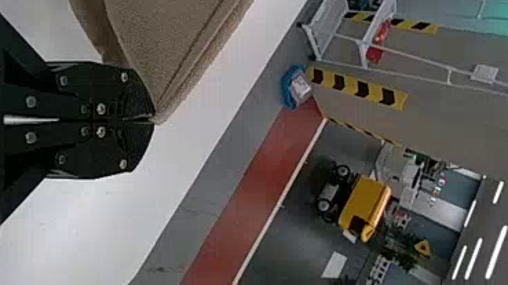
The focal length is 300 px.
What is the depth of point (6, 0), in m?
0.275
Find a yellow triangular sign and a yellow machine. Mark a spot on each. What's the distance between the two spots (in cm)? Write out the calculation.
Yellow triangular sign: at (421, 247), depth ≈ 334.6 cm
Yellow machine: at (365, 205), depth ≈ 370.2 cm
Gap across the image ≈ 62.9 cm
Depth gap = 370.2 − 334.6 = 35.6 cm
Distance = √(gap across the image² + depth gap²) = √(62.9² + 35.6²) = 72.3 cm
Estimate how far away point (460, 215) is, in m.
10.680
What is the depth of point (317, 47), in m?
2.334
